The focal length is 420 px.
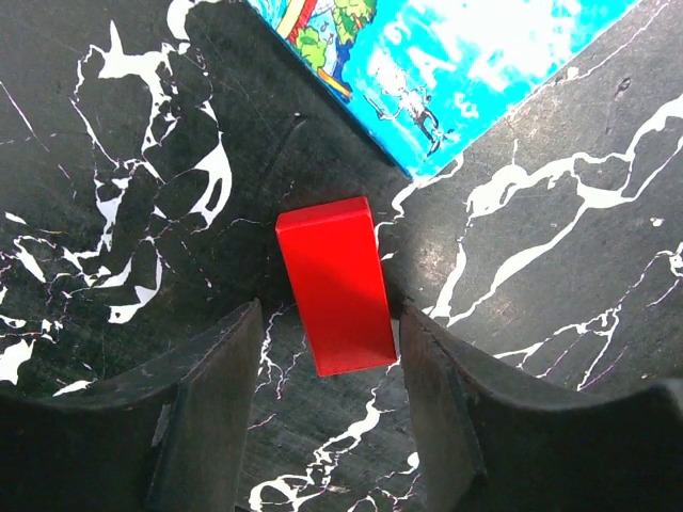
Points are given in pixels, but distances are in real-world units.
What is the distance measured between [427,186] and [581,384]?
111mm

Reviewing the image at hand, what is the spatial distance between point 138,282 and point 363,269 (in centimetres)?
7.8

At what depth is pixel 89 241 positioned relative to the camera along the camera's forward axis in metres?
0.136

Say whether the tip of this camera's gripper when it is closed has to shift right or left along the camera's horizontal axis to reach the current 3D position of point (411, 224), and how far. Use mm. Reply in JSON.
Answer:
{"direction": "right", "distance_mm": 27}

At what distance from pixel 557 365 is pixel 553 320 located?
23mm

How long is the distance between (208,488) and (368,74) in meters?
0.098

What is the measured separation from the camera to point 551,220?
137 mm

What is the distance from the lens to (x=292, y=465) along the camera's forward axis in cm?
18.8

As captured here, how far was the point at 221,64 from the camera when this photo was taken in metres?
0.114

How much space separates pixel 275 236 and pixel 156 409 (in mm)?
80

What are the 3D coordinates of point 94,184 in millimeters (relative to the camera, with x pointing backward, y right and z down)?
(-128, -74, -23)

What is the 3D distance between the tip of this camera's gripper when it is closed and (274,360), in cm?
3.1

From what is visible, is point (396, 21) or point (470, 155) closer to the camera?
point (396, 21)

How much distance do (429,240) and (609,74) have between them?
0.227ft

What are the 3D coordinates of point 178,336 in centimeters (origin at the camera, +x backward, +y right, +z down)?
(-15.4, -5.7, 2.9)

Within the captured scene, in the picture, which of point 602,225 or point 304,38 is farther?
point 602,225

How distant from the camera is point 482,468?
0.066 metres

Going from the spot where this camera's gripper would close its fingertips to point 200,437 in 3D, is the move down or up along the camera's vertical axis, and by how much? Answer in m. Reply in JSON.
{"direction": "down", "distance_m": 0.017}

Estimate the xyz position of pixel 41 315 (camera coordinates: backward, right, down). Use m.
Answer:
(-0.149, -0.105, 0.020)

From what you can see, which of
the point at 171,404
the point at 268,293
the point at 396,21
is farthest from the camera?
the point at 268,293

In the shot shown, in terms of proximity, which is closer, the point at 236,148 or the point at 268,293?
the point at 236,148

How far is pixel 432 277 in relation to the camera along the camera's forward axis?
5.74 inches

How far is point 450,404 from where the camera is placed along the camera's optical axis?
0.272ft

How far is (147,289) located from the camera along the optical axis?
0.476ft

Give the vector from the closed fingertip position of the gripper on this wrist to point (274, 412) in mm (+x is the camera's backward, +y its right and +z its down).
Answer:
(-23, -23, 45)

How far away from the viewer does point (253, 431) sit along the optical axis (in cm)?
17.8

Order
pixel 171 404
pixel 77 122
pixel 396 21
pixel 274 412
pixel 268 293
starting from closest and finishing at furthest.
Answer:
pixel 171 404, pixel 396 21, pixel 77 122, pixel 268 293, pixel 274 412
